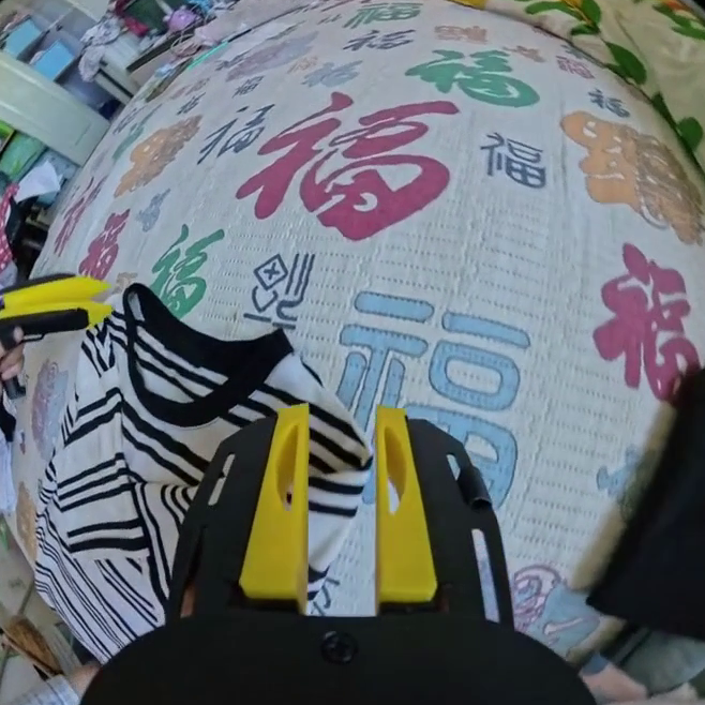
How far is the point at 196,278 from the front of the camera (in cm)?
25.0

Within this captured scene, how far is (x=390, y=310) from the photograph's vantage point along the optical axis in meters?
0.197

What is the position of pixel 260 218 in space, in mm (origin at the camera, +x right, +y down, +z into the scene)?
(-77, -119, 246)

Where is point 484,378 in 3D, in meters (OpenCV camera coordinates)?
(0.081, 0.014, 0.173)

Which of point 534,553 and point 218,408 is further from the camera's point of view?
point 218,408

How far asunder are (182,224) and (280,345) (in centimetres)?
20.6

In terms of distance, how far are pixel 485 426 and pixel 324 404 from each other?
0.330 feet

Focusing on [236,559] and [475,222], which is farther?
[475,222]

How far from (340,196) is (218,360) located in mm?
159

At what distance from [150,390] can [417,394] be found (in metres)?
0.221

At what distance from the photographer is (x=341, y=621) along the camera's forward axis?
0.039 meters

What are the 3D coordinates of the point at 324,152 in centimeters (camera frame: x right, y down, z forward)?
(-2.4, -18.5, 25.0)

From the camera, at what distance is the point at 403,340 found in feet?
0.626

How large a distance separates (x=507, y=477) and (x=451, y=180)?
0.707 ft

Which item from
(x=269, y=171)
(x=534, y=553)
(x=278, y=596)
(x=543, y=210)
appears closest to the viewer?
(x=278, y=596)

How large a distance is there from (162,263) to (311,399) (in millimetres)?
229

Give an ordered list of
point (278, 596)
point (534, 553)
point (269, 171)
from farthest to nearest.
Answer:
1. point (269, 171)
2. point (534, 553)
3. point (278, 596)

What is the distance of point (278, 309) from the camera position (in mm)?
220

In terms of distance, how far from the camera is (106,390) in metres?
0.256

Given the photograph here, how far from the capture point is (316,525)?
151 millimetres

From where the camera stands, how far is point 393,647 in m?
0.035

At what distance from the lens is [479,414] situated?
16.9 centimetres

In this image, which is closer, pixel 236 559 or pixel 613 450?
pixel 236 559
